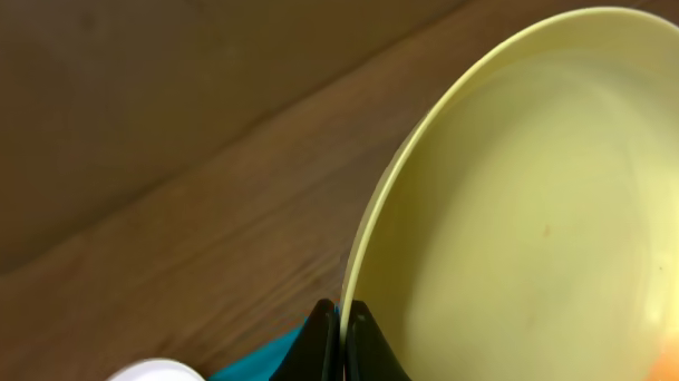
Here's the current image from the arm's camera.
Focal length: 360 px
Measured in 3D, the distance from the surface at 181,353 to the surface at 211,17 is 15.0 in.
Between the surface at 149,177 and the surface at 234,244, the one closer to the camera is the surface at 234,244.
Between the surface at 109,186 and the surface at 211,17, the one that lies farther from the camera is the surface at 109,186.
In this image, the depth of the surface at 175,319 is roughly 16.7 in.
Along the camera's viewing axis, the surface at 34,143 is 17.7 in out.
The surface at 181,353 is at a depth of 15.6 in.
